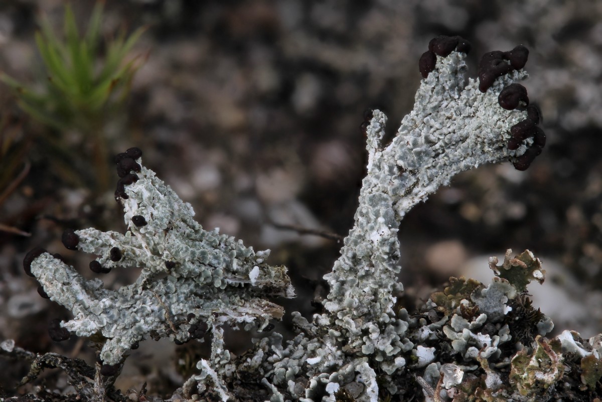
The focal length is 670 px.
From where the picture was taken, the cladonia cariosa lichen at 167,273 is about 3.5 cm away.
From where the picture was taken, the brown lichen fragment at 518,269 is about 3.5 cm away.
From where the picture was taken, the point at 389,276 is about 3.5 cm away.
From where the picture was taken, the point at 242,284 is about 3.6 cm away.
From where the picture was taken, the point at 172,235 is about 3.4 cm away.
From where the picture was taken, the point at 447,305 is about 3.7 cm away.
